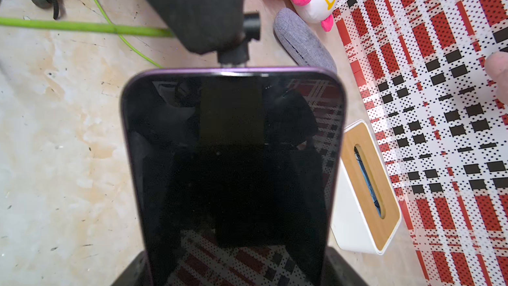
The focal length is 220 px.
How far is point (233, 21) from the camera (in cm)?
6.1
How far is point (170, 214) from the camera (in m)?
0.081
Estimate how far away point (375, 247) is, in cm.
32.0
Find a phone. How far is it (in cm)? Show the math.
Location: (237, 184)
Edge pixels: (137, 204), (332, 204)
Size in pixels = 332 − 137 = 195 px
Physical size ≈ 7.2 cm
Distance = focal length × physical size / size in pixels = 220 × 7.2 / 195 = 8.1 cm
